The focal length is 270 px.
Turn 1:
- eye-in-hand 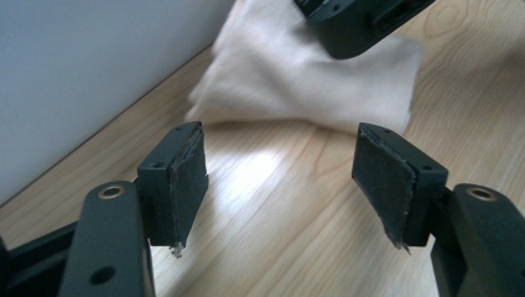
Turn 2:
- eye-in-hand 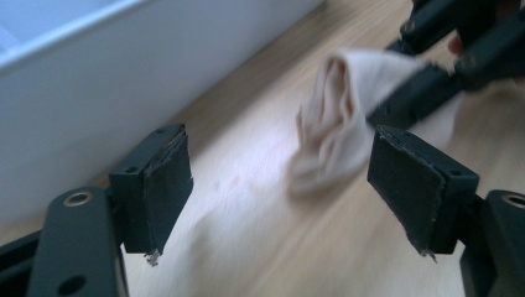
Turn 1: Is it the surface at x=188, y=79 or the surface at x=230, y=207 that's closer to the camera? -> the surface at x=230, y=207
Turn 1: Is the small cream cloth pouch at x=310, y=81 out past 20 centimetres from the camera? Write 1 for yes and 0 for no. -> 0
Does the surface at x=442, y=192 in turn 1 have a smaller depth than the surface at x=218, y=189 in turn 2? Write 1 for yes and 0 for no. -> 1
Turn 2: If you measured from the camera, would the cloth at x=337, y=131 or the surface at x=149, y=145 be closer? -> the surface at x=149, y=145
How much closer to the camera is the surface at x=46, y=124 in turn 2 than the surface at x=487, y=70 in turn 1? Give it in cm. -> 5.2 centimetres
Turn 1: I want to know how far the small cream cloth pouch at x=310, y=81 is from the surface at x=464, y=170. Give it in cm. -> approximately 8.6 centimetres
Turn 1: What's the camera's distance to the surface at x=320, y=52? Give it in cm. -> approximately 11.5 centimetres
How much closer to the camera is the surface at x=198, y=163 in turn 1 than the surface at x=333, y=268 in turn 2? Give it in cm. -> 3.8 centimetres
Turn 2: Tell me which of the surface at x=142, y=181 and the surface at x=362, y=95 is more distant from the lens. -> the surface at x=362, y=95
